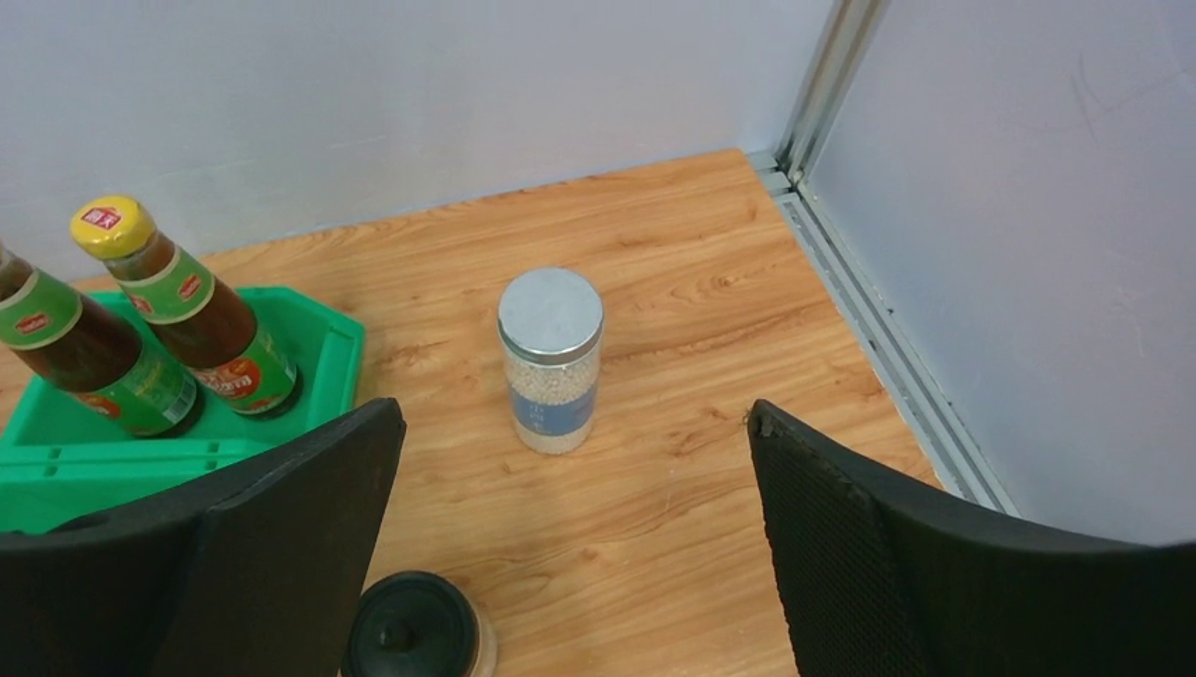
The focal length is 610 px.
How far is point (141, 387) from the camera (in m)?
0.38
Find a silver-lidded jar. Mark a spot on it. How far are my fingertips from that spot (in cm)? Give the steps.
Where the fingertips would meet: pixel (567, 414), depth ~ 14.9 cm
Silver-lidded jar: pixel (550, 303), depth ~ 32.9 cm
Ahead = object depth - fingertip depth = 32.9 - 14.9 = 18.0 cm
Right of the fingertips ~ -1.6 cm
Down from the fingertips ~ -3.6 cm
Distance = sqrt(ahead**2 + right**2 + down**2) = sqrt(18.0**2 + (-1.6)**2 + (-3.6)**2) = 18.4 cm
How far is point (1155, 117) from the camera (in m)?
0.33
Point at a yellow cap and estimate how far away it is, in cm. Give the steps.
Pixel: (113, 226)
Edge pixels: (88, 251), (137, 202)
Apparent size = sqrt((137 - 88)**2 + (251 - 202)**2) = 69 px
Actual size ~ 3.2 cm
Distance = focal length * actual size / apparent size = 610 * 3.2 / 69 = 28.3 cm
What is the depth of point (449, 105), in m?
0.48
